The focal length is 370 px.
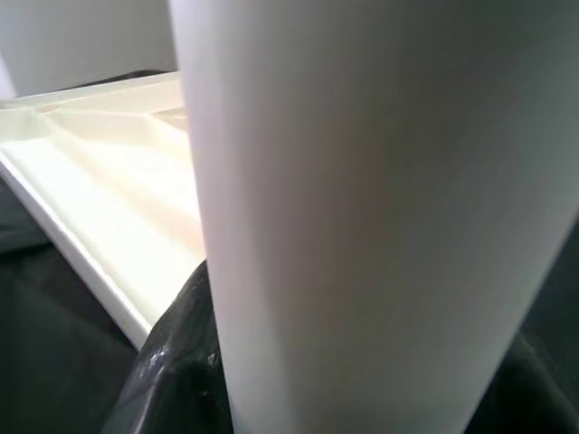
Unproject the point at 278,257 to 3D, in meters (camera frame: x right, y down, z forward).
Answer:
(-0.002, 0.006, 0.053)

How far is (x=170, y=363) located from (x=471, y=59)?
0.058 metres

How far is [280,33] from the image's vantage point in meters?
0.042

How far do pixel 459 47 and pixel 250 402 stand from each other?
60 millimetres

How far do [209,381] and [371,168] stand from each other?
42 millimetres

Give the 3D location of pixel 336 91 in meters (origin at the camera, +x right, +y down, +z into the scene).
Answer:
(0.005, -0.014, 0.042)

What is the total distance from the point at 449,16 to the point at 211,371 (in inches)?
2.27

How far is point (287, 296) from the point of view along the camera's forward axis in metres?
0.055

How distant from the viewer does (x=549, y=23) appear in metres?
0.039

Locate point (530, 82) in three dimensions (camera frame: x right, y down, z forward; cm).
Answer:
(2.8, -1.5, 4.2)

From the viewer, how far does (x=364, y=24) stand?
39mm

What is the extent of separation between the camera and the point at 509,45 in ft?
0.129

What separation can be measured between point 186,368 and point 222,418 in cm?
1.1

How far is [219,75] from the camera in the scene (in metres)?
0.049

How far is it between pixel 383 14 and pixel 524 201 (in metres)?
0.031

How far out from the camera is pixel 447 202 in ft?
0.151

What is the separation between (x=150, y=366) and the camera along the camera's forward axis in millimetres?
58

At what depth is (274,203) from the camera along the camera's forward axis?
0.050 meters
